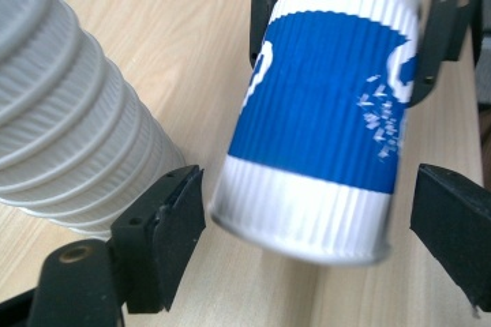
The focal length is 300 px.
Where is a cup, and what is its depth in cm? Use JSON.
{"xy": [304, 191], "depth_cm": 9.2}
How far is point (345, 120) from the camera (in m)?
0.09
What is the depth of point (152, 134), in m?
0.16
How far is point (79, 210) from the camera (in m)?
0.14
